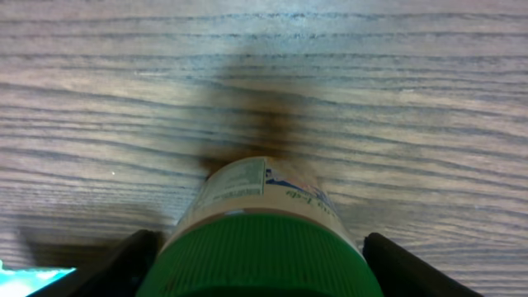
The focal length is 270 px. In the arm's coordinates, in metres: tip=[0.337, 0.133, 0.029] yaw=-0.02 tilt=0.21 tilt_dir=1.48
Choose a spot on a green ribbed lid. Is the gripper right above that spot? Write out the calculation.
Green ribbed lid: at (253, 252)
Spot straight below the gripper: (260, 201)
Gap right in the picture ≈ -0.002 m
Gap up in the picture ≈ 0.020 m (measured in the arm's xy plane; from this camera angle, the point appears below the landing spot)
Picture right, in the arm's axes = (cos(yaw), sin(yaw)) = (cos(-0.02), sin(-0.02)) = (1.000, -0.020)
Picture up, in the arm's axes = (-sin(yaw), cos(yaw)) = (0.020, 1.000)
Move = gap right × picture right + gap up × picture up = -0.002 × (1.000, -0.020) + 0.020 × (0.020, 1.000) = (-0.002, 0.020) m
Goal = tip + move = (0.337, 0.133) + (-0.002, 0.020) = (0.335, 0.153) m
Length of the move = √((-0.002)² + 0.020²) = 0.02010 m
Lined up (within 0.02 m)? 0.02010 ≥ 0.02, so no
